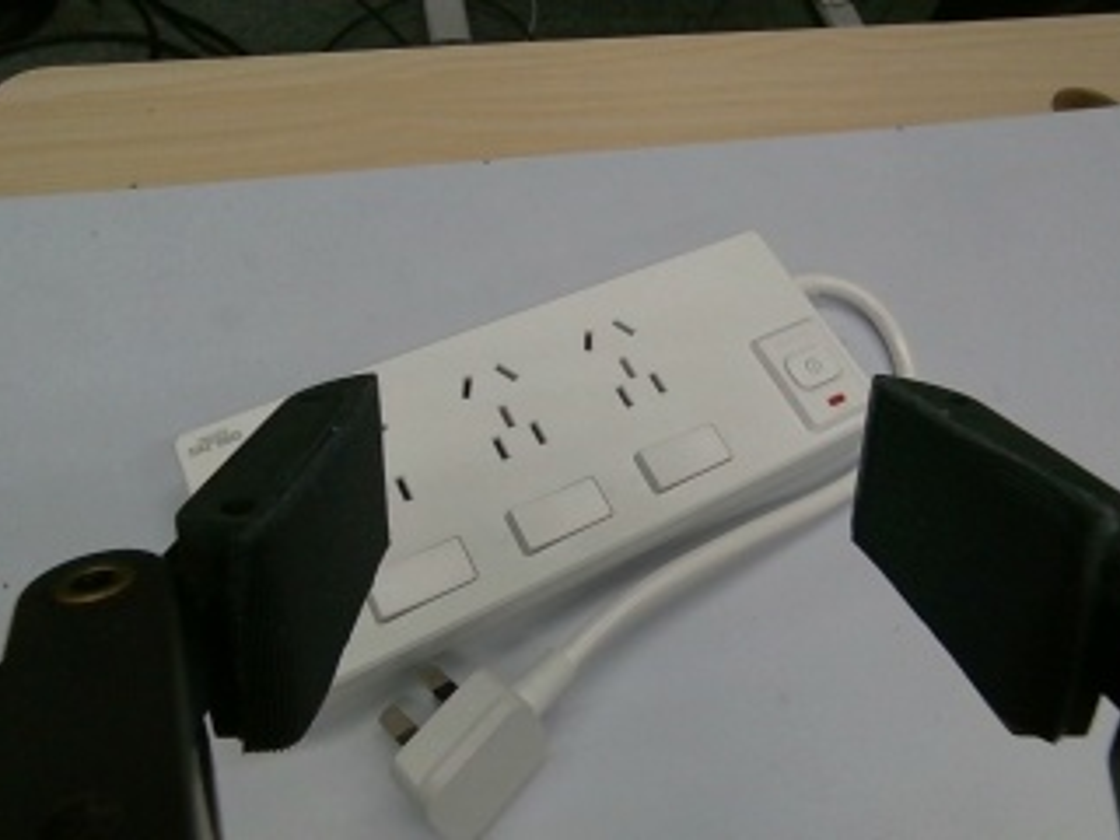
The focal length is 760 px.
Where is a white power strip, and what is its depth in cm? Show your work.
Location: (565, 456)
Opposite edges: (508, 319), (616, 562)
Apparent span = √((616 - 508)² + (562 - 319)²) = 266 px
True span ≈ 8.7 cm
Distance from the camera = focal length · true span / apparent span = 760 · 8.7 / 266 = 24.9 cm
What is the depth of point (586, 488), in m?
0.227
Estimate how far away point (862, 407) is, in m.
0.251
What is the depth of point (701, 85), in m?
0.384
